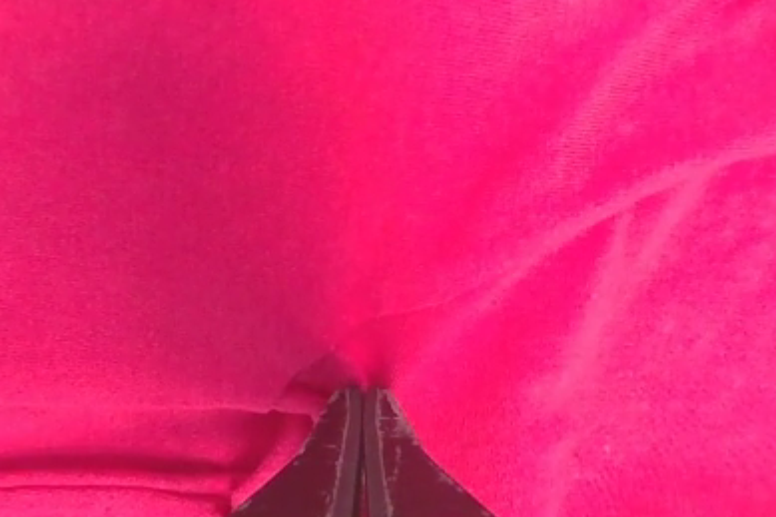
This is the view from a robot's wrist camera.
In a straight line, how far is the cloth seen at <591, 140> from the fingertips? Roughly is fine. 6 cm
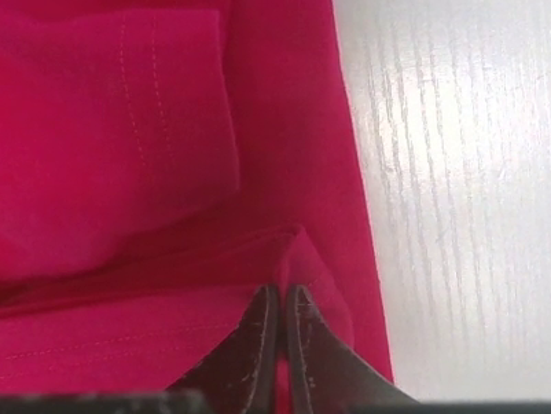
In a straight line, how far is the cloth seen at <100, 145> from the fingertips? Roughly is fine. 7 cm
